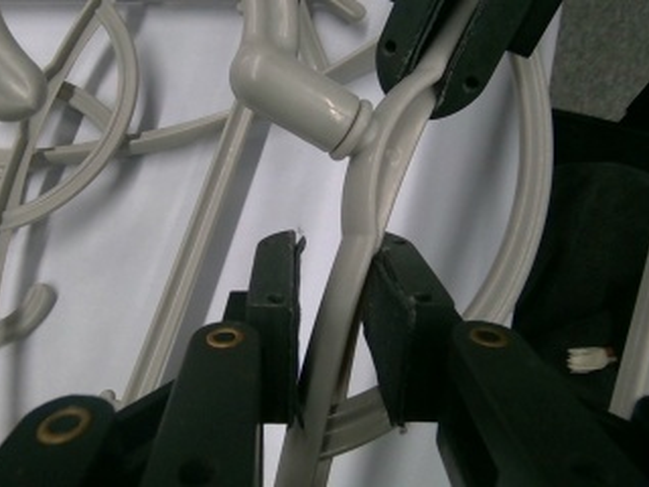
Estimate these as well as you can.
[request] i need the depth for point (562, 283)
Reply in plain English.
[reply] Seen from the camera, point (562, 283) lies at a depth of 29.2 cm.
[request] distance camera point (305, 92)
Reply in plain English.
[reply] Point (305, 92) lies at roughly 8.4 cm from the camera.
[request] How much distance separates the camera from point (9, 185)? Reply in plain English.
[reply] From the viewpoint of this photo, point (9, 185) is 19.3 cm away.
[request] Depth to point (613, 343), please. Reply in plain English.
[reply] The distance between the lens and point (613, 343) is 28.1 cm.
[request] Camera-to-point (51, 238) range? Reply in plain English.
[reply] The depth of point (51, 238) is 19.8 cm.
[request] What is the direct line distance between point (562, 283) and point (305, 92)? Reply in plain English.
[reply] The vector from point (562, 283) to point (305, 92) has a length of 26.5 cm.
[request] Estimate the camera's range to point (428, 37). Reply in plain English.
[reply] From the lens, point (428, 37) is about 10.2 cm away.
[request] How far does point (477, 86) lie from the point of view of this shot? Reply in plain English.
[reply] Point (477, 86) appears at a camera distance of 10.0 cm.
